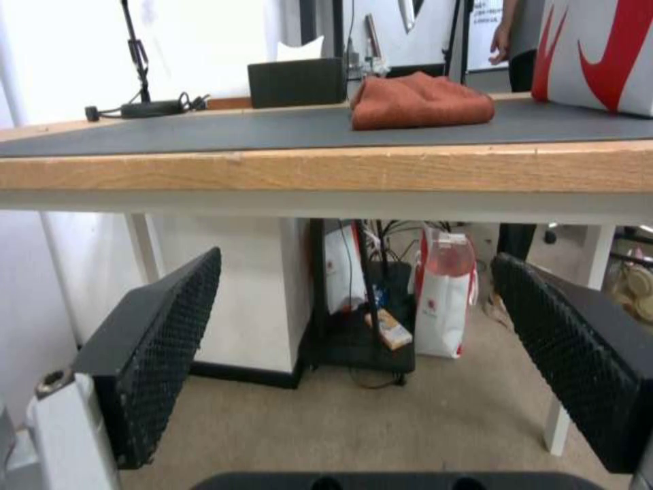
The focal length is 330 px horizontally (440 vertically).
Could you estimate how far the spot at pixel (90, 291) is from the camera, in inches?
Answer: Approx. 50.6 inches
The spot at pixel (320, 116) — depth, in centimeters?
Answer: Approx. 49.7 centimeters
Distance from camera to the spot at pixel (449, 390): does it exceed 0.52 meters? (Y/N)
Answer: Y
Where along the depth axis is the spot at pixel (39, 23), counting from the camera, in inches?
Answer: Approx. 40.8 inches
